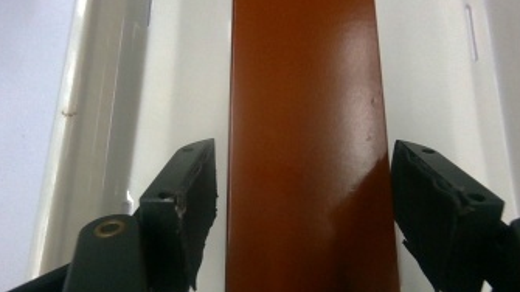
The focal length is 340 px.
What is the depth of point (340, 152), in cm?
8.7
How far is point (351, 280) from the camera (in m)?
0.080
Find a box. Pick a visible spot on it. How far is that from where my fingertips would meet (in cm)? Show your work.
Where the fingertips would meet: at (296, 170), depth ~ 11.2 cm
Box: at (306, 157), depth ~ 8.6 cm
Ahead = object depth - fingertip depth = 8.6 - 11.2 = -2.6 cm
Right of the fingertips ~ 0.1 cm
Down from the fingertips ~ -0.5 cm
Distance = sqrt(ahead**2 + right**2 + down**2) = sqrt((-2.6)**2 + 0.1**2 + (-0.5)**2) = 2.6 cm
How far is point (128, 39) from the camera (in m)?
0.149
